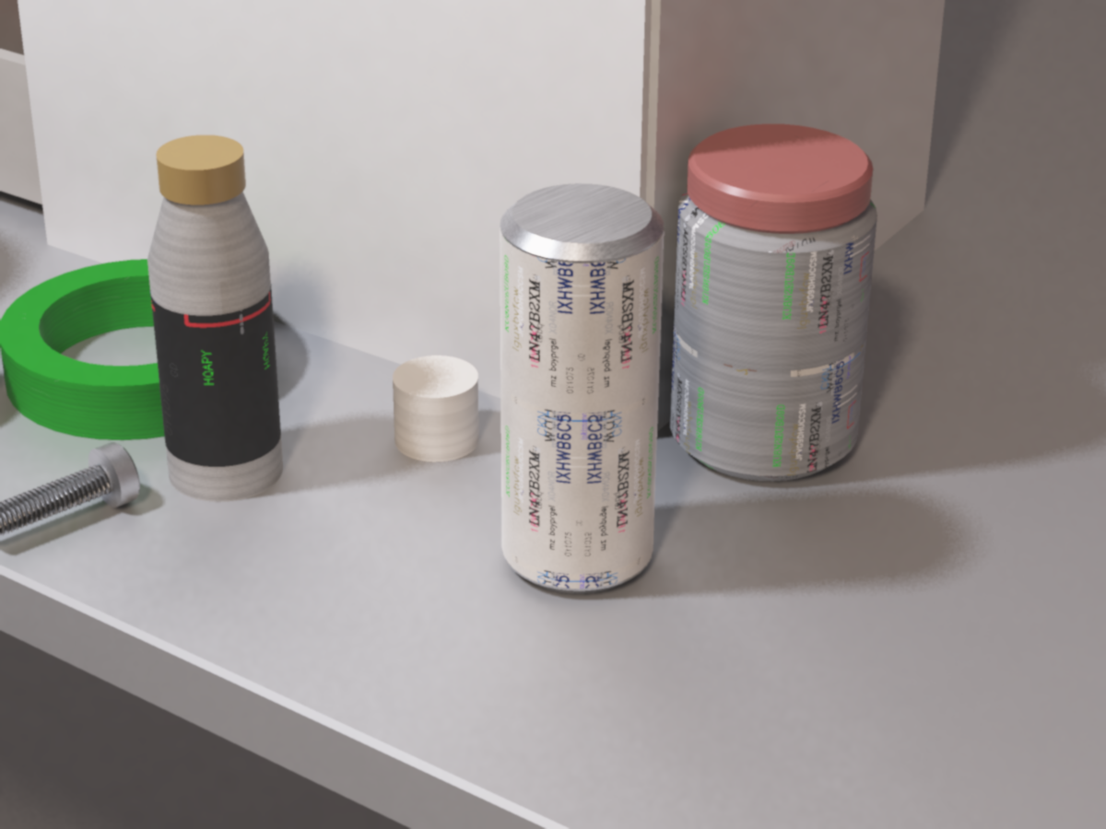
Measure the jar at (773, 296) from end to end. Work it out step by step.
Physical size ≈ 13.1 cm
Endpoints: (766, 480), (781, 124)
Size in the image = √((781 - 766)² + (480 - 124)²) = 356 px
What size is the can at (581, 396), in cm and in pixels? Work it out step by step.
Physical size ≈ 14.0 cm
Endpoints: (581, 183), (581, 592)
Size in the image = 592 - 183 = 409 px
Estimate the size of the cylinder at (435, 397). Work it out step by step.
Physical size ≈ 4.1 cm
Endpoints: (435, 355), (436, 460)
Size in the image = √((436 - 435)² + (460 - 355)²) = 105 px
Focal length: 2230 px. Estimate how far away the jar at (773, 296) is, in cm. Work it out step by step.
Distance = focal length × physical size / size in the image = 2230 × 13.1 / 356 = 82.1 cm
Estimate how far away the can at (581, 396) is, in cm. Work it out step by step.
Distance = focal length × physical size / size in the image = 2230 × 14.0 / 409 = 76.3 cm
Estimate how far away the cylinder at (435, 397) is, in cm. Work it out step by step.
Distance = focal length × physical size / size in the image = 2230 × 4.1 / 105 = 87.1 cm
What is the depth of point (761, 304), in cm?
78.7
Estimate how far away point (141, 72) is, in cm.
91.7
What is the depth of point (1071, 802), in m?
0.675
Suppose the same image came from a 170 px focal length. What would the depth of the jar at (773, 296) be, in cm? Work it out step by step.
Distance = focal length × physical size / size in the image = 170 × 13.1 / 356 = 6.3 cm
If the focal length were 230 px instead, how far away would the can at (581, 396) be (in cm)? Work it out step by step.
Distance = focal length × physical size / size in the image = 230 × 14.0 / 409 = 7.9 cm
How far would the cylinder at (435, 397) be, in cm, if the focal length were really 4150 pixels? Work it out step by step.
Distance = focal length × physical size / size in the image = 4150 × 4.1 / 105 = 162.0 cm
